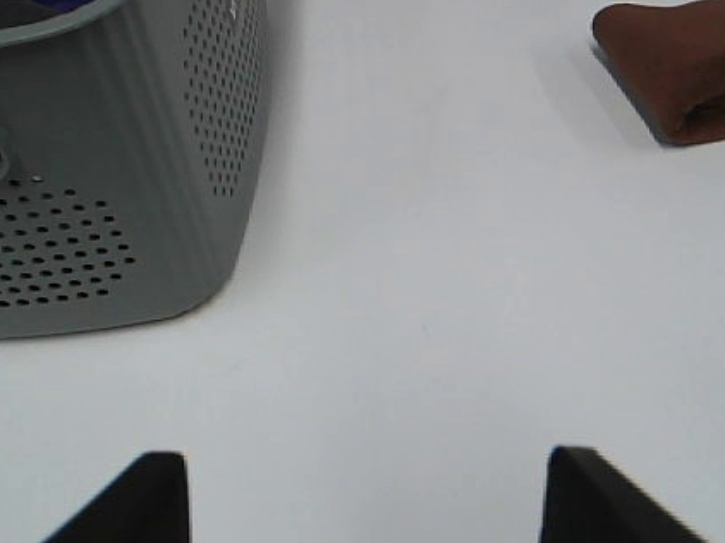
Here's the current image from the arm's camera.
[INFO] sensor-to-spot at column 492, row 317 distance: 449mm
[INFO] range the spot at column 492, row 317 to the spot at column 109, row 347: 209mm
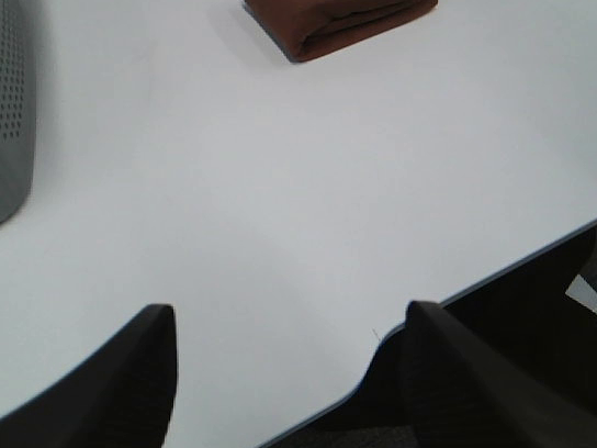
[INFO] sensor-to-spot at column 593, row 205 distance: 454mm
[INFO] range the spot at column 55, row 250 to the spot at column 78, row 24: 280mm
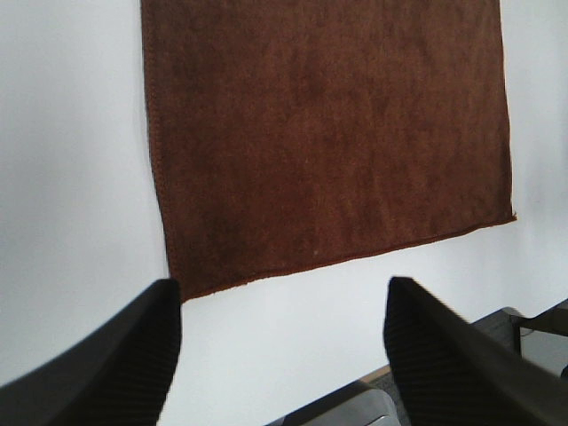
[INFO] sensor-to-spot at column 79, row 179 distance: 190mm
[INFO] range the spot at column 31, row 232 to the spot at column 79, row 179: 28mm
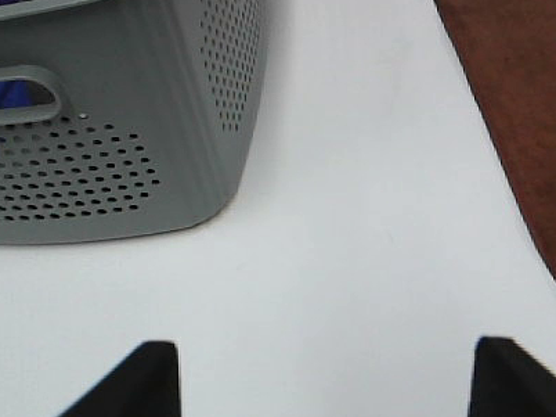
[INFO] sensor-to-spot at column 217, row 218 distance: 482mm
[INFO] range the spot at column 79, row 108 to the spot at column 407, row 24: 319mm
